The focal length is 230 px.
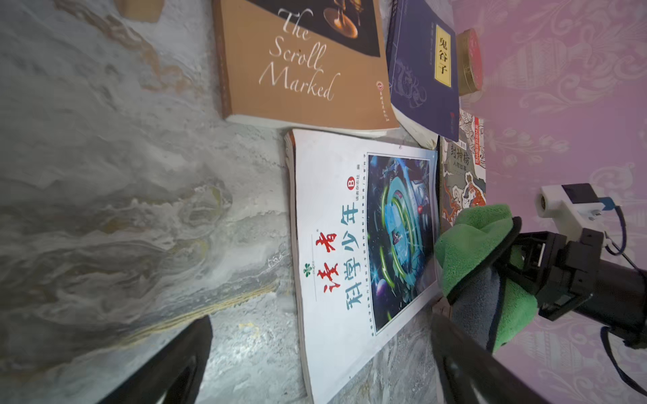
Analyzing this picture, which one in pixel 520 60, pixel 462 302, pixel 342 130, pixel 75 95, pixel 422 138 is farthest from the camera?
pixel 520 60

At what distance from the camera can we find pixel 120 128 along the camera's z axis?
0.330 ft

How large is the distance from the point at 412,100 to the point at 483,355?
0.865ft

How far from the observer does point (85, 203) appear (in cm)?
9.2

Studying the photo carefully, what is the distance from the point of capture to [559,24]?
0.40 meters

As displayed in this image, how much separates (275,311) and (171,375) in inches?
3.27

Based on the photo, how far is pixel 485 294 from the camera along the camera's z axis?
0.785ft

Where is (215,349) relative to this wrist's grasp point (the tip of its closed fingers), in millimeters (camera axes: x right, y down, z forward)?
(-58, 27, 30)

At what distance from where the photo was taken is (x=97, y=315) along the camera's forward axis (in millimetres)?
94

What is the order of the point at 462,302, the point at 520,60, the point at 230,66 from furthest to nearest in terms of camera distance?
the point at 520,60 > the point at 462,302 > the point at 230,66

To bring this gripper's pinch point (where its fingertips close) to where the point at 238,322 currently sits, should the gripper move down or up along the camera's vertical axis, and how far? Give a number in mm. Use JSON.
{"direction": "down", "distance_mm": 18}

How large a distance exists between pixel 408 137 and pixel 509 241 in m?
0.16

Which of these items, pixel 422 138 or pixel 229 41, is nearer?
pixel 229 41

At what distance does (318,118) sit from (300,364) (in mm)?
166

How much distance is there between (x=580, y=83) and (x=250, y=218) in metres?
0.60

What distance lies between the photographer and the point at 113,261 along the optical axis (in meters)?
0.10

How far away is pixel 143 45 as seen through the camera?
0.11 meters

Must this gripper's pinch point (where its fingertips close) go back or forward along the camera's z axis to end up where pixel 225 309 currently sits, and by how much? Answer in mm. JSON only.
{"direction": "forward", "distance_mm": 34}

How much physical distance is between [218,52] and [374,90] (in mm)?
127

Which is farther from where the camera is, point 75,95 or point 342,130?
point 342,130

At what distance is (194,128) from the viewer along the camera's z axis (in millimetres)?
122

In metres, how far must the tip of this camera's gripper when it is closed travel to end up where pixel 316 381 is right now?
0.11

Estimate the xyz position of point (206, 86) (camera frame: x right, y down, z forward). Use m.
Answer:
(-0.064, -0.059, 0.126)

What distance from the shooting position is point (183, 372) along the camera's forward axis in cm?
7.8

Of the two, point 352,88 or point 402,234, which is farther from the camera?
point 402,234

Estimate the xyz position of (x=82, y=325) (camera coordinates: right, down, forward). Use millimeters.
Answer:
(-96, 48, 91)

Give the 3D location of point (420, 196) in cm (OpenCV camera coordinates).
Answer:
(13.2, -0.2, 30.1)
